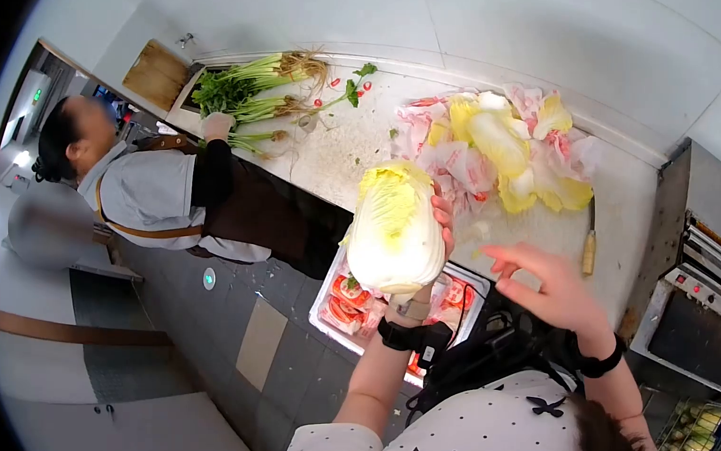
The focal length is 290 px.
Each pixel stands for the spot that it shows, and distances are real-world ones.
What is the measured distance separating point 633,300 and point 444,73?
71.6cm

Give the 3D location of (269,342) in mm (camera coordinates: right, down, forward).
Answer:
(-615, 732, 1712)

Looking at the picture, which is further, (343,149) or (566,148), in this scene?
(343,149)

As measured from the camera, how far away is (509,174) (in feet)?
1.72

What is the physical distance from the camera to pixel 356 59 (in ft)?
2.70

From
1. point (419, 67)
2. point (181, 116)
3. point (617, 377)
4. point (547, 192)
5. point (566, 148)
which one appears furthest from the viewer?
point (181, 116)

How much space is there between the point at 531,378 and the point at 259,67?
46.80 inches

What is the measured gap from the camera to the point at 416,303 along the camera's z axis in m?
0.37

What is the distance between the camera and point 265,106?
3.050 feet

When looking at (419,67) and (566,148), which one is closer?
(566,148)

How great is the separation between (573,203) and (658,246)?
0.709ft

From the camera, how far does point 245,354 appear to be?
178.0cm

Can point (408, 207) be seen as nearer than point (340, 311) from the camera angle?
Yes

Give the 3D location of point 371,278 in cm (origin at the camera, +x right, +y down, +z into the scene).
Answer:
(1.0, 5.3, 29.2)

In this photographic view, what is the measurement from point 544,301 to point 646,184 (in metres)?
0.55

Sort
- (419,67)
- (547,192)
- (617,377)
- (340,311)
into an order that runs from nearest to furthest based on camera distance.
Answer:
(617,377) < (547,192) < (419,67) < (340,311)

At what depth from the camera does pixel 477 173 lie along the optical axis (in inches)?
21.55

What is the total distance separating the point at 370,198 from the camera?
0.31 m

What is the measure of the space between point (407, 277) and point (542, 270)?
13.5 cm

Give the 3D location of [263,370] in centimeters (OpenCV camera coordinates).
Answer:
(-69.0, 93.7, 170.3)

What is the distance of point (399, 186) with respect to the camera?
11.79 inches

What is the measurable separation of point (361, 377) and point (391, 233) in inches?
8.99

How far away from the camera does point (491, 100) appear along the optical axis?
58.8 cm
